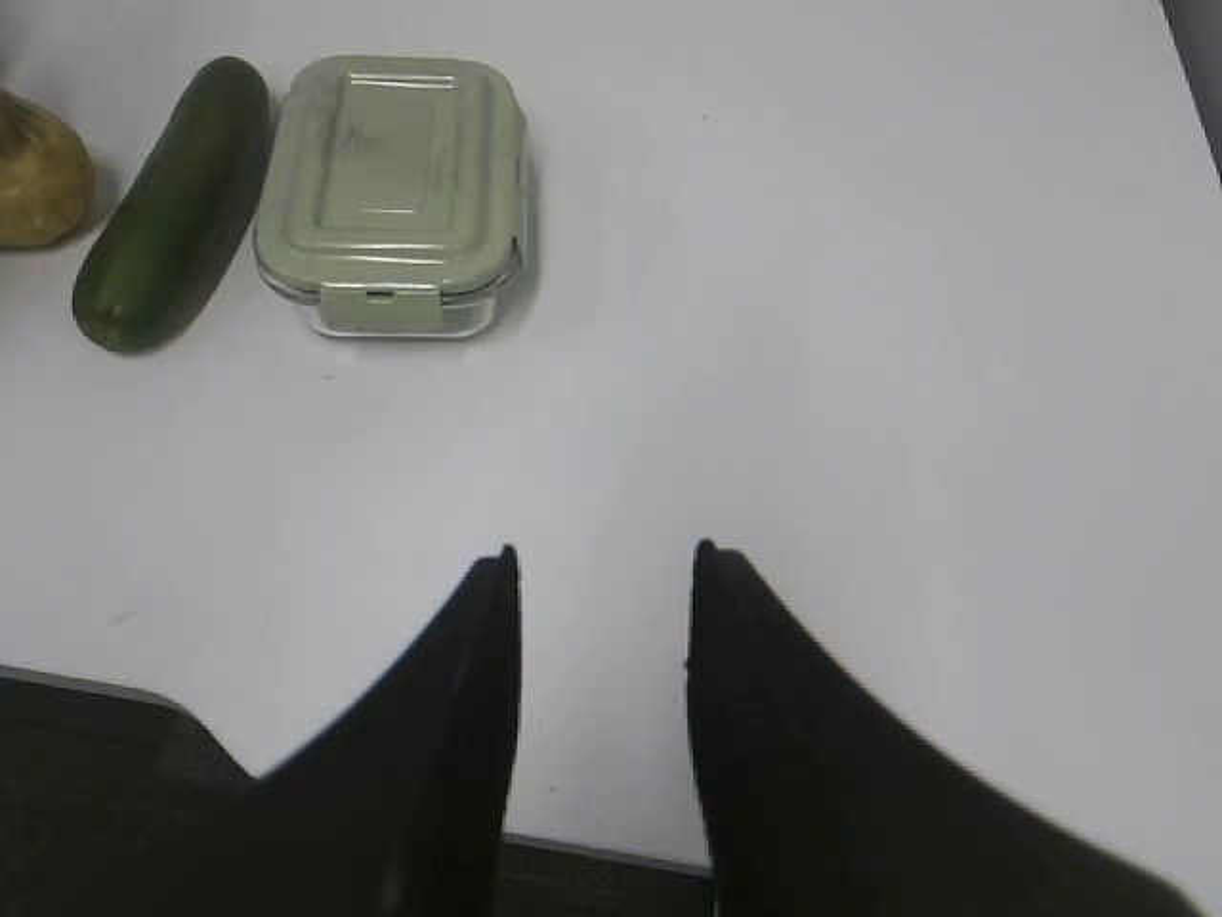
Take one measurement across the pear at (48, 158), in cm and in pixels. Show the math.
True size: about 5.8 cm
Endpoints: (48, 111), (48, 247)
Apparent size = 247 - 111 = 136 px
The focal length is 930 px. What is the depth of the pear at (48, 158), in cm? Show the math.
Distance from the camera = focal length * true size / apparent size = 930 * 5.8 / 136 = 39.7 cm
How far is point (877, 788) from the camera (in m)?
0.071
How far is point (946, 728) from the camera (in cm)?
33.5
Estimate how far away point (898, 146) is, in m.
0.508
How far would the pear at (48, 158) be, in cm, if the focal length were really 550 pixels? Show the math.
Distance from the camera = focal length * true size / apparent size = 550 * 5.8 / 136 = 23.5 cm
